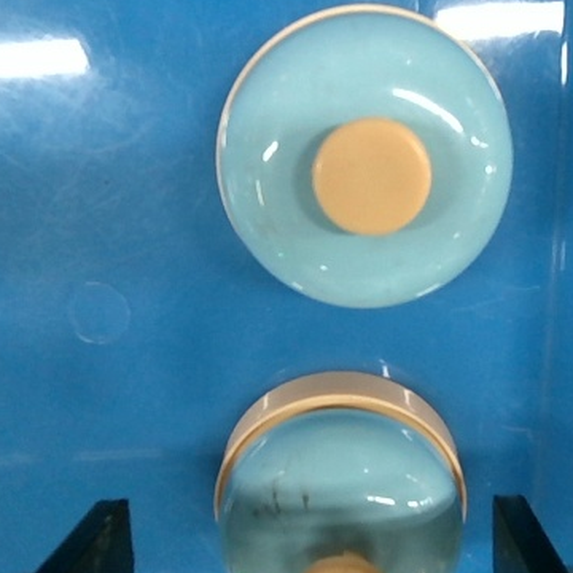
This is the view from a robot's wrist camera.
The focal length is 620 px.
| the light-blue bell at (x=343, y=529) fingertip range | 3.8cm |
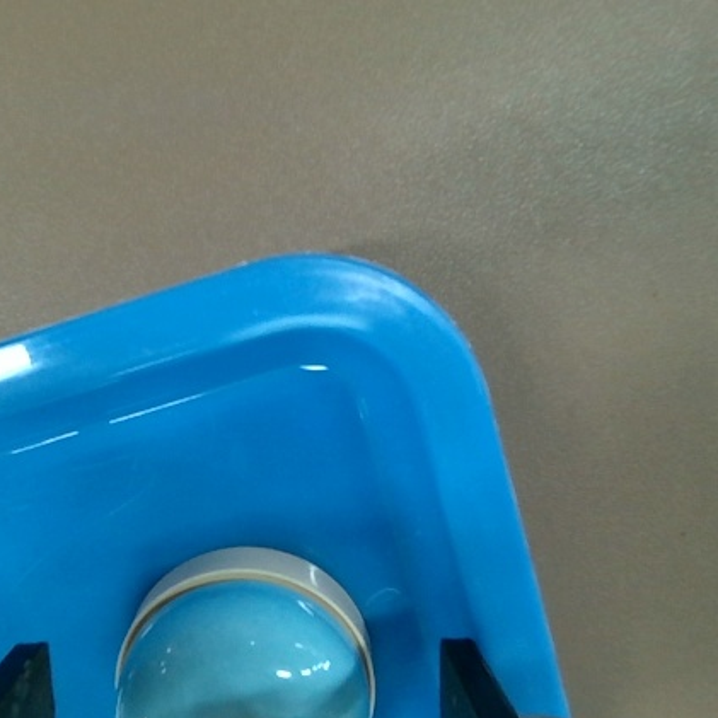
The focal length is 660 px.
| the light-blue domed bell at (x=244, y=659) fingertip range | 2.7cm |
